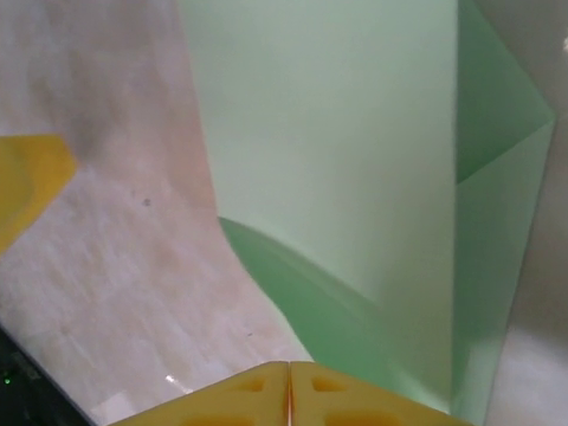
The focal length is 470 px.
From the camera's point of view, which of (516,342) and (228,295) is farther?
(228,295)

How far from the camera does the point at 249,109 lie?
0.442ft

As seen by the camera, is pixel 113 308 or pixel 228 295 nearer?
pixel 228 295

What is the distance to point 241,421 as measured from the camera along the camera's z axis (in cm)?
7.0

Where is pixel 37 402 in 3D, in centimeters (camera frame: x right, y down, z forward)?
(-18.1, 13.9, 34.1)

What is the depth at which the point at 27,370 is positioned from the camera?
34.8 cm

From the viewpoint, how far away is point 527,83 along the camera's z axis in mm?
86

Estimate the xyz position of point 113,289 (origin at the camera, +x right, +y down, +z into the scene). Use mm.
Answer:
(-83, 37, 227)

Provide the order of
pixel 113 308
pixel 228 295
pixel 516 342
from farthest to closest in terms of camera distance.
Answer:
pixel 113 308 > pixel 228 295 > pixel 516 342

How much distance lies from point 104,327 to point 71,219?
0.193 ft

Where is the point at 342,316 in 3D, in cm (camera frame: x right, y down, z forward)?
(1.7, 2.9, 13.2)

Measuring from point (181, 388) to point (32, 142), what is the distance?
0.400ft

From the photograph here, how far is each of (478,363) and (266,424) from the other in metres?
0.064

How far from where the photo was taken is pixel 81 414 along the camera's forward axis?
1.013 ft

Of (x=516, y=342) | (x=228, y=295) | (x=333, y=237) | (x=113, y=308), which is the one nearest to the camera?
(x=516, y=342)

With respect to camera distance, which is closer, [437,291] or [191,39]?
[437,291]

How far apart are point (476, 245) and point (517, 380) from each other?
0.032 meters

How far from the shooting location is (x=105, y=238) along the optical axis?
0.217m

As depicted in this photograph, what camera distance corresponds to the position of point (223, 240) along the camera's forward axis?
0.159 metres

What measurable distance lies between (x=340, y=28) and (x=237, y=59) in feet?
0.118

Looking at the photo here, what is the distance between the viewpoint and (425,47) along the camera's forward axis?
0.097 metres

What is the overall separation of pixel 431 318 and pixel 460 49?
6.2 cm

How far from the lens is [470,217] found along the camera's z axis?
0.328 ft
